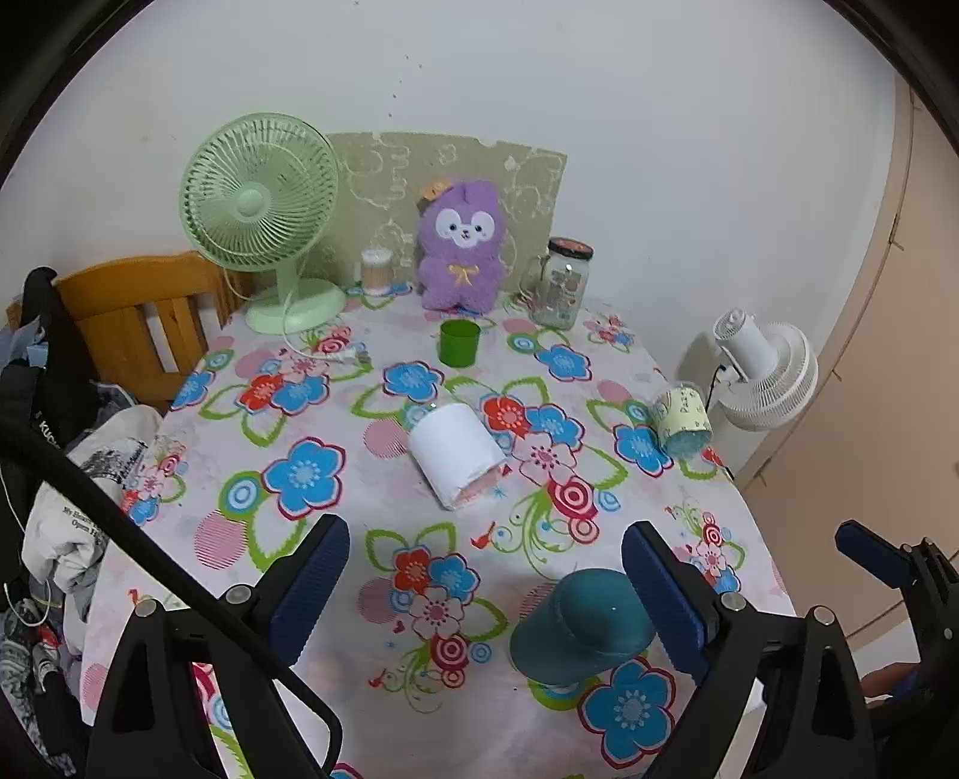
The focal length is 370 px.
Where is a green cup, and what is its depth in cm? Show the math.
Position in the image: (457, 334)
Edges: (439, 343), (478, 343)
Apparent span = 478 − 439 = 39 px
True span ≈ 4.8 cm
Depth = focal length × true span ÷ apparent span = 370 × 4.8 ÷ 39 = 45.5 cm
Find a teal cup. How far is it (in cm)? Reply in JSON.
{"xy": [594, 623], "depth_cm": 15.5}
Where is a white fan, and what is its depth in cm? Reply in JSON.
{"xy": [774, 361], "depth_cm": 62.4}
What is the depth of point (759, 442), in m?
1.15
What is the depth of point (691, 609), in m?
0.07
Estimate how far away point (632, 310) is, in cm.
74.2
